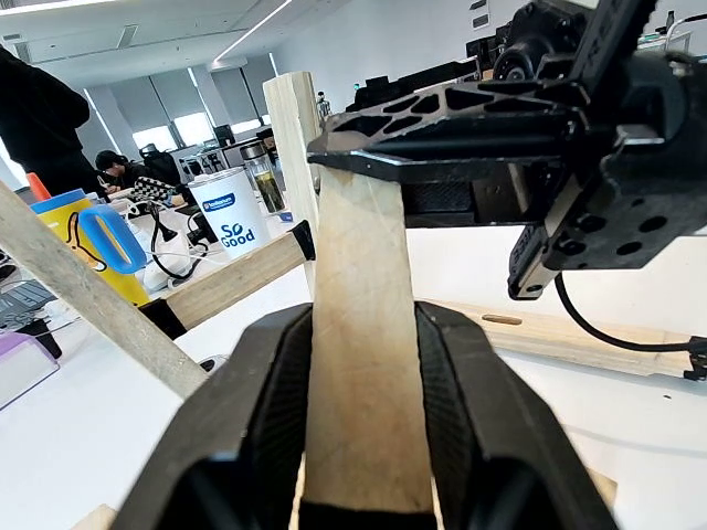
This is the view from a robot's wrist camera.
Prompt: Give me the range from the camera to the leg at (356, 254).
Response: 9.4 centimeters

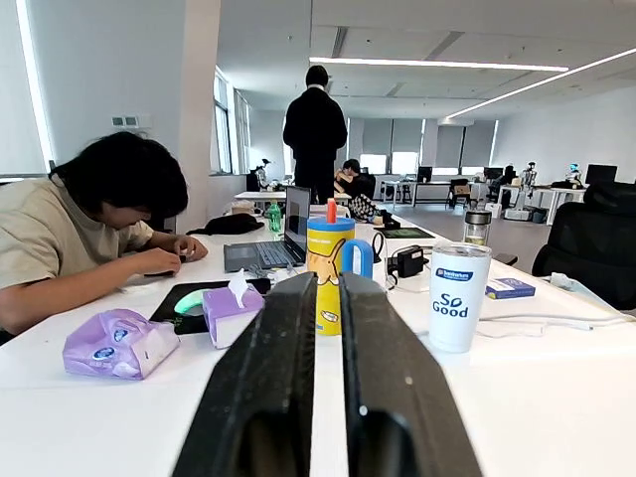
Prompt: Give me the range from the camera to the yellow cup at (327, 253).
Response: 50.2 centimeters

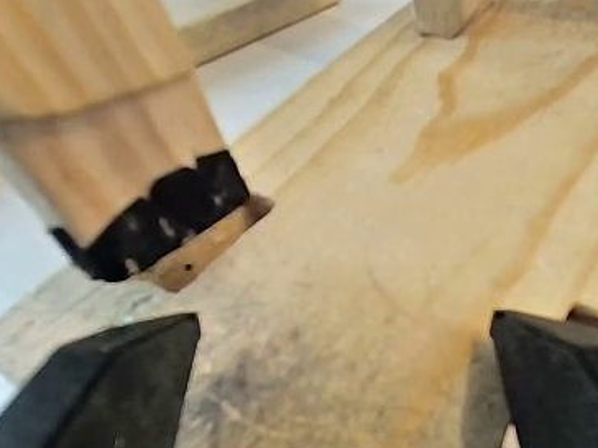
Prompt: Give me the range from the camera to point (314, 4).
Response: 27.5 centimeters

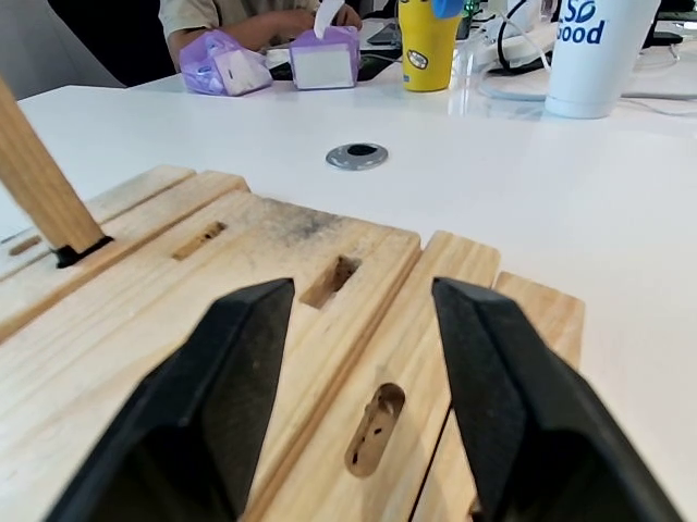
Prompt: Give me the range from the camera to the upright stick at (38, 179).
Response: 15.3 centimeters

